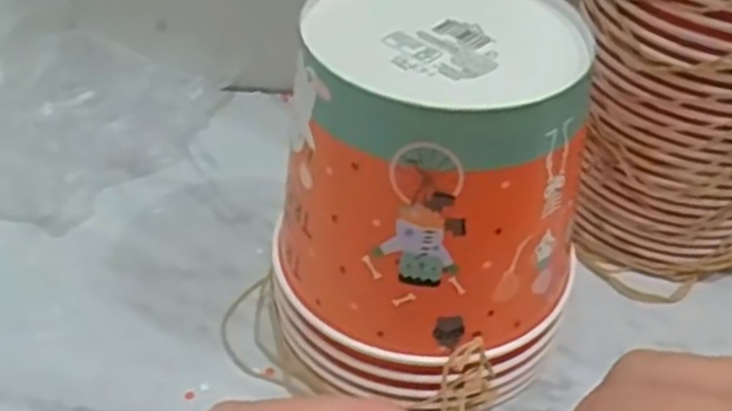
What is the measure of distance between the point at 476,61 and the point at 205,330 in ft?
0.710

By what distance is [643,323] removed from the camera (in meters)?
0.481

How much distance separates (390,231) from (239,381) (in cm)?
13.9

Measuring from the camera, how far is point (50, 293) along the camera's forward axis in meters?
0.496

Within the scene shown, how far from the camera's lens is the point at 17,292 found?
1.622 ft

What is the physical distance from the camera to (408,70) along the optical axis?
14.32 inches

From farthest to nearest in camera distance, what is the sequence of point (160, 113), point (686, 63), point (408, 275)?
point (160, 113) → point (686, 63) → point (408, 275)

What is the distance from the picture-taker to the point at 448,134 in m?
0.335

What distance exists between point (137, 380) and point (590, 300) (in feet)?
0.852

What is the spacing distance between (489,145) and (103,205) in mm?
301

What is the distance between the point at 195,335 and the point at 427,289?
0.158m

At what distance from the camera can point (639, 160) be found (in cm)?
47.9

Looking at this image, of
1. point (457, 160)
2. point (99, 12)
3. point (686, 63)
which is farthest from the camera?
point (99, 12)

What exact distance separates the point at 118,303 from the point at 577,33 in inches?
11.46

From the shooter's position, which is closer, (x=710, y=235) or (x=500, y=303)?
(x=500, y=303)

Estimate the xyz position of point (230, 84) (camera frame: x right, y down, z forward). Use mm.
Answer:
(-97, -87, 630)

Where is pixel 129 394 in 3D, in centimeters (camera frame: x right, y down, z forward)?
(-12.1, 9.8, 44.3)

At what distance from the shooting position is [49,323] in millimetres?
478

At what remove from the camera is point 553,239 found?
39.1 cm

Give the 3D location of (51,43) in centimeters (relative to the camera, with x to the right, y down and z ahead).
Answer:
(-19.5, -10.0, 55.6)

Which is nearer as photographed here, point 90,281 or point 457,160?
point 457,160

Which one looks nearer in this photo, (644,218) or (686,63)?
(686,63)

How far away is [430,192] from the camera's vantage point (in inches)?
13.77
